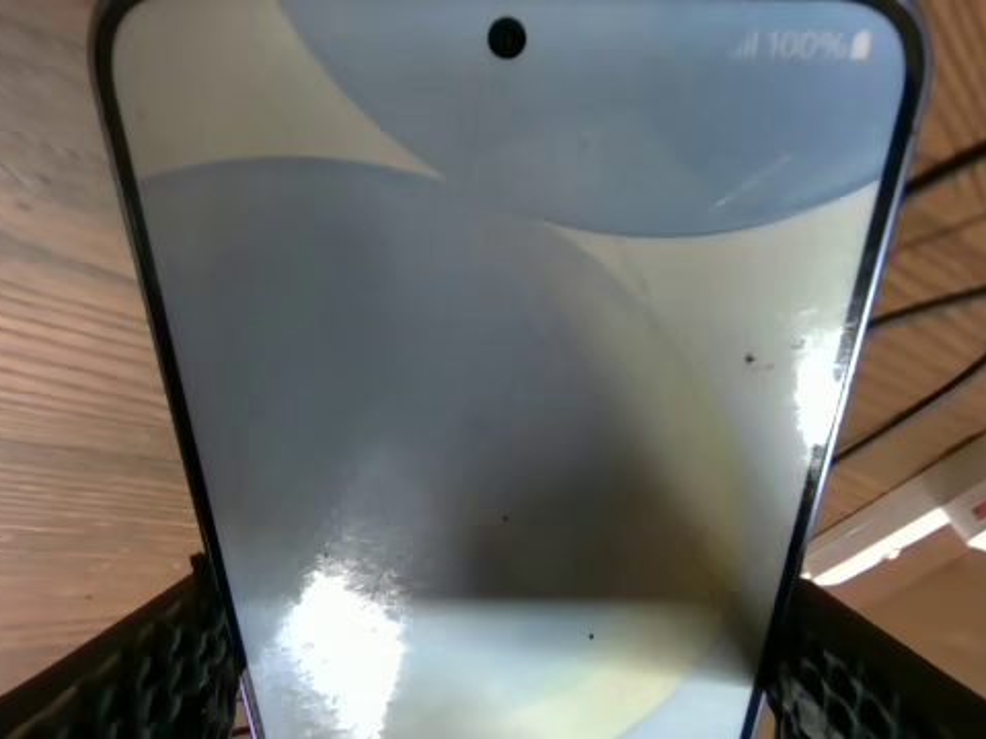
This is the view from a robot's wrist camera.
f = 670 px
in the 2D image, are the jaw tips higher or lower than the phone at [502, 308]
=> Lower
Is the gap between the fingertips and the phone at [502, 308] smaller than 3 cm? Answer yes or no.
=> No
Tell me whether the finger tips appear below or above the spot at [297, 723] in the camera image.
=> Above
